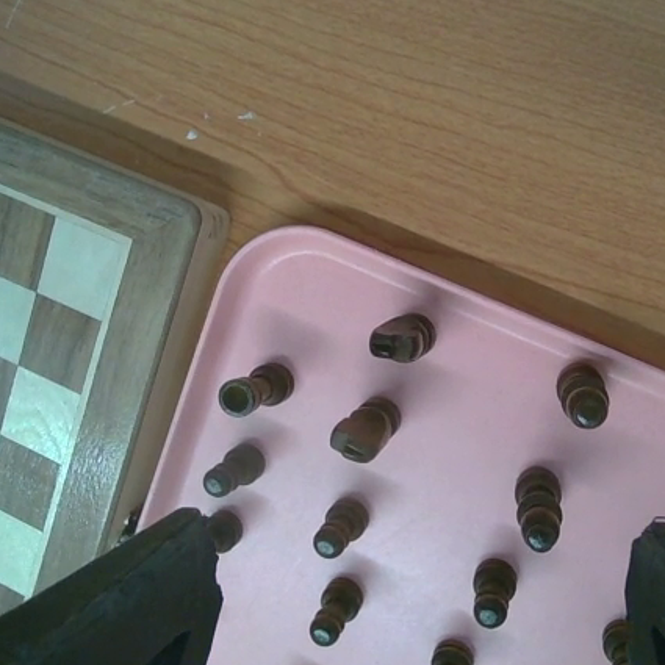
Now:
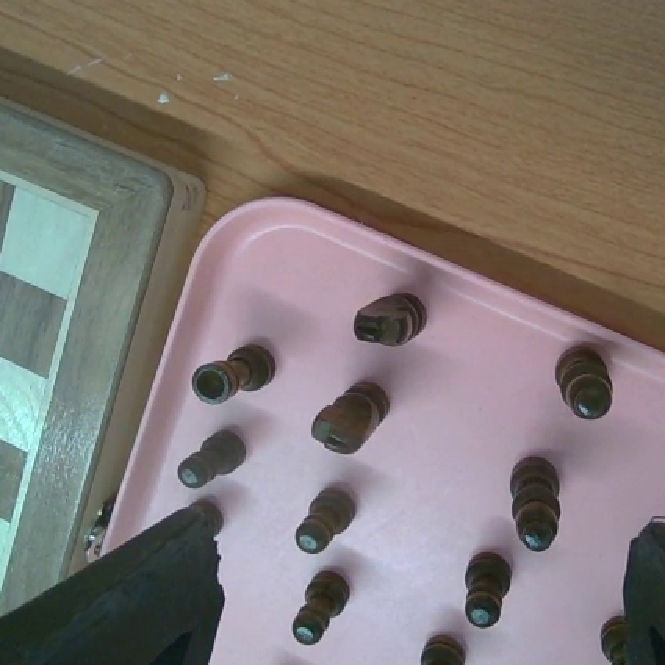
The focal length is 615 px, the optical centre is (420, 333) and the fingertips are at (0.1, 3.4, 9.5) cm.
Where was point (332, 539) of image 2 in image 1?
[347, 545]
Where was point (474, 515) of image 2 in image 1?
[481, 523]
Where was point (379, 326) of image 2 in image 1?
[393, 344]
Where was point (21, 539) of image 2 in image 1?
[52, 547]
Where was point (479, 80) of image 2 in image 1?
[483, 118]
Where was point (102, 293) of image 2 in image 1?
[134, 315]
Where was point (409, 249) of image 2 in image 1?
[419, 273]
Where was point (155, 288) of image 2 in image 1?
[183, 310]
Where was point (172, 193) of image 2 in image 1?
[201, 222]
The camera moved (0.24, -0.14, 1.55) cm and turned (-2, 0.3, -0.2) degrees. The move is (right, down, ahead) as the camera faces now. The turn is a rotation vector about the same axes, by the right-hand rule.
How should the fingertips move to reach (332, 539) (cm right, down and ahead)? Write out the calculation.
Same point in image 1: (347, 545)
Lens distortion: small
Without the rotation = (347, 545) rotated by (2, -0.3, 0.2) degrees = (344, 521)
Parallax in y = 521 − 539 = -18 px
Pixels from centre = 521 − 333 = 188 px
Depth = (focal length × move down − pixels from centre × move ahead) ÷ parallax = (615 × (-0.14) − 188 × 1.55) ÷ (-18) = (-86.1 − 291.4) ÷ (-18) = -377.5 ÷ (-18) = 21.0 cm
Right of the camera = (x − centre x) × depth ÷ focal length = (332 − 420) × 21.0 ÷ 615 = -3.0 cm
Down from the camera = (y − centre y) × depth ÷ focal length = (539 − 333) × 21.0 ÷ 615 = 7.0 cm
Offset = (right, down, depth) − fingertips = (-3.0, 7.0, 21.0) − (0.1, 3.4, 9.5) = (-3.1, 3.6, 11.5) cm
Between the fingers? no
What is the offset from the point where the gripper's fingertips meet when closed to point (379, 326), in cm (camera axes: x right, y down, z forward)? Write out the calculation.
Same point in image 1: (393, 344)
Lens distortion: small, but there's too little parallax to triangulate reliably
Estimated depth ≈ 17.7 cm
Right of the camera = (x − centre x) × depth ÷ focal length = (379 − 420) × 17.7 ÷ 615 = -1.2 cm
Down from the camera = (y − centre y) × depth ÷ focal length = (326 − 333) × 17.7 ÷ 615 = -0.2 cm
Offset = (right, down, depth) − fingertips = (-1.2, -0.2, 17.7) − (0.1, 3.4, 9.5) = (-1.3, -3.6, 8.2) cm
Between the fingers? no
